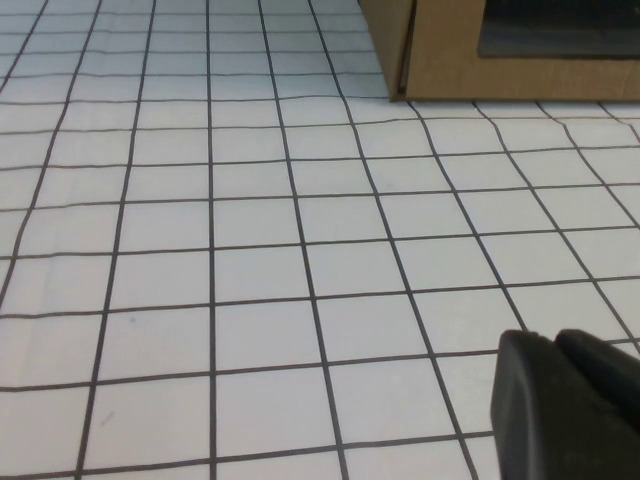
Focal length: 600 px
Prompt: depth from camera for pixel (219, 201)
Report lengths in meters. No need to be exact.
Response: 0.33 meters

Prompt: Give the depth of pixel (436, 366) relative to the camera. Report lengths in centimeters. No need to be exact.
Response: 26 centimeters

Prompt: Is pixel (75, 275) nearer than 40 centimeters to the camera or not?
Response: yes

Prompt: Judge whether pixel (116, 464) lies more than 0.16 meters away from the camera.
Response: yes

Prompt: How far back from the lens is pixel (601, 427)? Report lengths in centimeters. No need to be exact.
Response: 8 centimeters

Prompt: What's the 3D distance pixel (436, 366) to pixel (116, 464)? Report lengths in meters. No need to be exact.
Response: 0.13 meters

